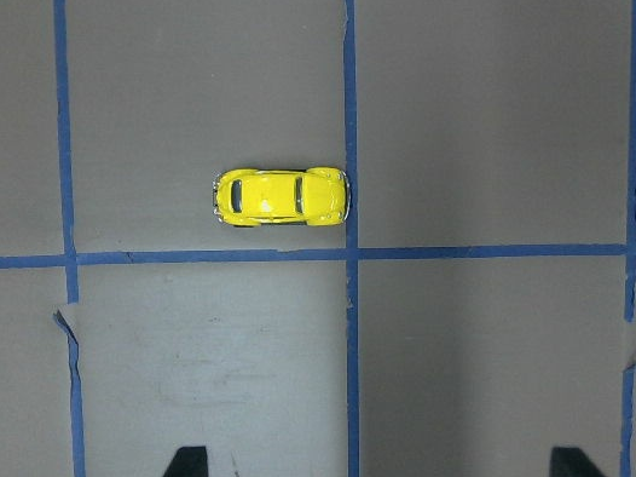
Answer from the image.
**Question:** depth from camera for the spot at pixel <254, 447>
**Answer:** Around 0.487 metres.

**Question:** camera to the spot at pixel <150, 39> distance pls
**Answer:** Around 0.474 metres.

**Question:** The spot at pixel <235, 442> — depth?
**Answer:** Around 0.487 metres.

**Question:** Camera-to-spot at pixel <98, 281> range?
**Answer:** Around 0.483 metres.

